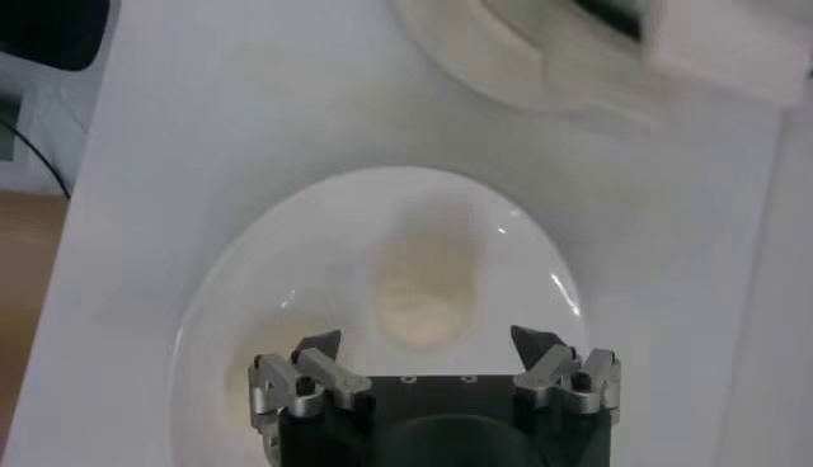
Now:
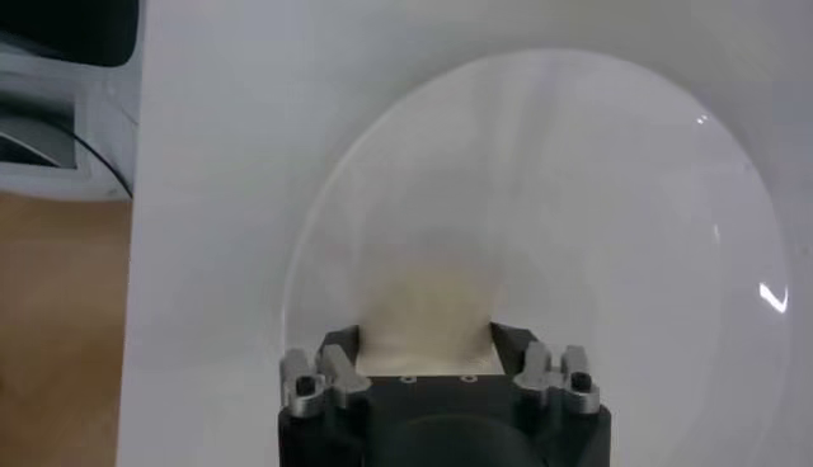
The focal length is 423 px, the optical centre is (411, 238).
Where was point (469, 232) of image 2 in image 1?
[346, 296]
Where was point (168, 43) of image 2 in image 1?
[114, 115]
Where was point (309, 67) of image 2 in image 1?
[232, 149]
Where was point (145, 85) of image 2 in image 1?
[88, 146]
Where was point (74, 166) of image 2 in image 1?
[10, 159]
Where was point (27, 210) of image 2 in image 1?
out of view
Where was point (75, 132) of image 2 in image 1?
[17, 128]
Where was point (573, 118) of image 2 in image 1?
[440, 217]
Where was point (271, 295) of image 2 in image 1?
[171, 330]
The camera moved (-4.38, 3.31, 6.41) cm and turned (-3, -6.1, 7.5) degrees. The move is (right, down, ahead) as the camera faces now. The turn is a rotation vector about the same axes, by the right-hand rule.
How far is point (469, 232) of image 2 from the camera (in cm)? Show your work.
In image 1: (346, 296)
Lens distortion: small
Without the rotation = (346, 296) rotated by (3, 6.1, -7.5) degrees = (398, 278)
Disparity in x = 398 - 469 = -71 px
Pixels from centre = 398 - 411 = -13 px
Depth = (focal length · move right - pixels from centre · move ahead) / disparity = (423 · (-4.38) - (-13) · 6.41) / (-71) = (-1852.74 - (-83.33)) / (-71) = -1769.41 / (-71) = 24.9 cm
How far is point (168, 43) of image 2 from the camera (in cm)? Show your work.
In image 1: (114, 115)
Lens distortion: small
Without the rotation = (114, 115) rotated by (3, 6.1, -7.5) degrees = (159, 135)
Disparity in y = 135 - 43 = 92 px
Pixels from centre = 135 - 238 = -103 px
Depth = (focal length · move down - pixels from centre · move ahead) / disparity = (423 · 3.31 - (-103) · 6.41) / 92 = (1400.13 - (-660.23)) / 92 = 2060.36 / 92 = 22.4 cm
